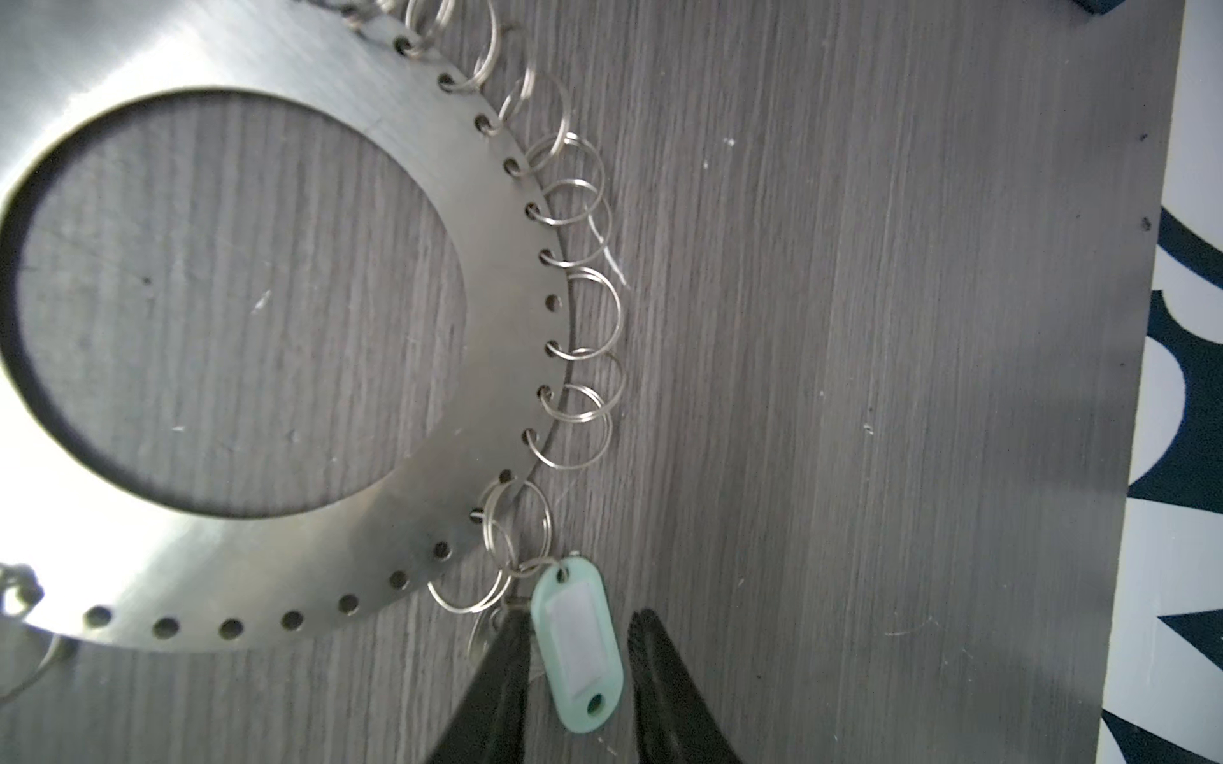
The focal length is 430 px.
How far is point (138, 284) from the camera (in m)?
0.09
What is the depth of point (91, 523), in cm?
8.5
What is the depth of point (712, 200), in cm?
13.7
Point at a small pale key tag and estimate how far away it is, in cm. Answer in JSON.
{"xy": [571, 616], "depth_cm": 12.1}
